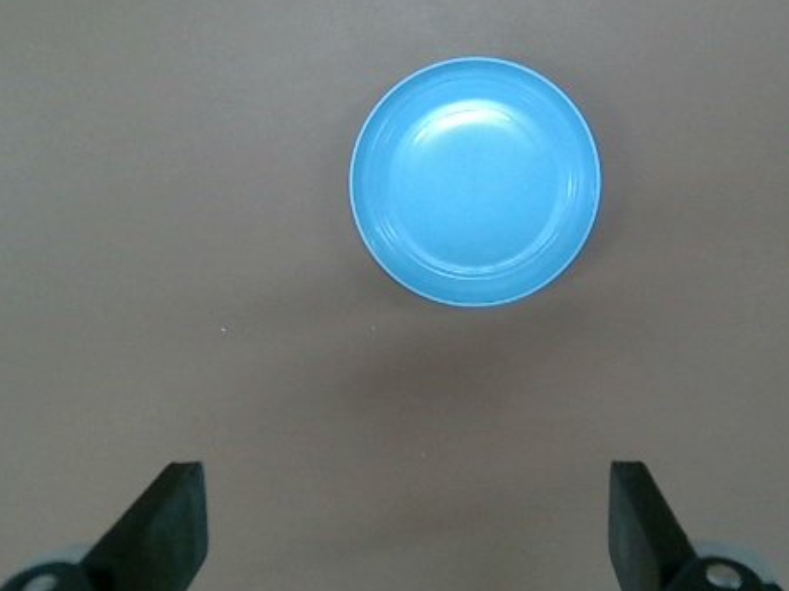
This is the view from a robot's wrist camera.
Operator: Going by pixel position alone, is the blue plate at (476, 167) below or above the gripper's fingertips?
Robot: In the picture, the blue plate at (476, 167) is above the gripper's fingertips.
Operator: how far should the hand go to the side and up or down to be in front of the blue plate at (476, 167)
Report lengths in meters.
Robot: 0.029 meters to the right and 0.069 meters up, roughly.
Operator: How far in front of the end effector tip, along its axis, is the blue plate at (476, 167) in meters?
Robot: 0.400 meters from the fingertips.
